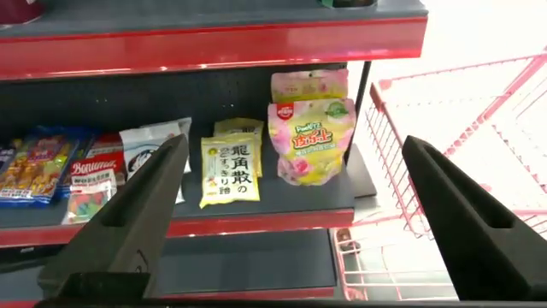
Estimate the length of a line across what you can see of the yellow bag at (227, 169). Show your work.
Physical size ~ 11.8 cm
Edges: (203, 171), (254, 168)
Size in the image = sqrt((254 - 203)**2 + (171 - 168)**2) = 51 px
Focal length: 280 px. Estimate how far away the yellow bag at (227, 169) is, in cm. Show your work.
Depth = focal length * physical size / size in the image = 280 * 11.8 / 51 = 64.8 cm
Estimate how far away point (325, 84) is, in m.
0.579
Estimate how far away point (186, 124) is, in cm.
72.7
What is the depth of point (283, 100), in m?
0.590
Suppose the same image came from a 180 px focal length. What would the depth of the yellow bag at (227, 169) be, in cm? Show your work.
Depth = focal length * physical size / size in the image = 180 * 11.8 / 51 = 41.6 cm
